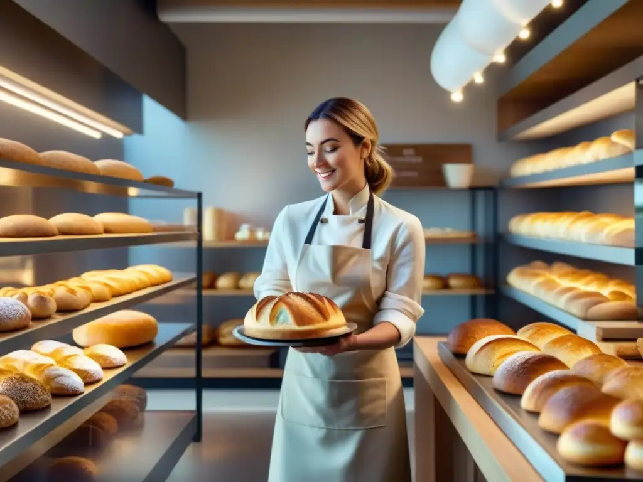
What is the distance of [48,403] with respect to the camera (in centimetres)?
176

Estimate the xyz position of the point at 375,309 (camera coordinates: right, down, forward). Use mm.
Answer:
(147, 186, 1745)

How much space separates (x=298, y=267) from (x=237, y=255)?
10.7 feet

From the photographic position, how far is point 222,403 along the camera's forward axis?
4.20 m

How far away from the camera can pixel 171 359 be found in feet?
14.9

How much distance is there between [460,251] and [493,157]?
2.53 ft

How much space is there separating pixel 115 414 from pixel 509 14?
2.40 meters

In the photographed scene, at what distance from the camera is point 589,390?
3.80ft

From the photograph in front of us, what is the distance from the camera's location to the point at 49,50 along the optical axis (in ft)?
9.51

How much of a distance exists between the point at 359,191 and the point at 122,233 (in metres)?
1.20

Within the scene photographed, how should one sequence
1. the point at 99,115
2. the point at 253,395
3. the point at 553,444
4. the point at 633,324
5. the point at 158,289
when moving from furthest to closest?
the point at 253,395 → the point at 99,115 → the point at 158,289 → the point at 633,324 → the point at 553,444

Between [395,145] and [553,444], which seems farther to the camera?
[395,145]

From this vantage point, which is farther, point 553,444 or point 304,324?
point 304,324

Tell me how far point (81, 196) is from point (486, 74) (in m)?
3.10

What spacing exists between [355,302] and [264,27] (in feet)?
12.1

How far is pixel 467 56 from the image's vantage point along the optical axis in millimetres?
3395

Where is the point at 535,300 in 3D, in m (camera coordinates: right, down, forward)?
(1.21, 0.33, 3.60)

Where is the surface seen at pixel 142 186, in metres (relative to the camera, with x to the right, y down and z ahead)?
(-0.69, -0.21, 2.47)

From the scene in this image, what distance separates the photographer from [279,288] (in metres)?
1.79

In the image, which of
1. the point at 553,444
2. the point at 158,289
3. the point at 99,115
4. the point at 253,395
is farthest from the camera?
the point at 253,395

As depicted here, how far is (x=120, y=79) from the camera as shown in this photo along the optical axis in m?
3.60

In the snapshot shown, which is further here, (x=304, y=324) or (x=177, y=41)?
(x=177, y=41)

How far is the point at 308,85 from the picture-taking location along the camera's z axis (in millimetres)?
4902
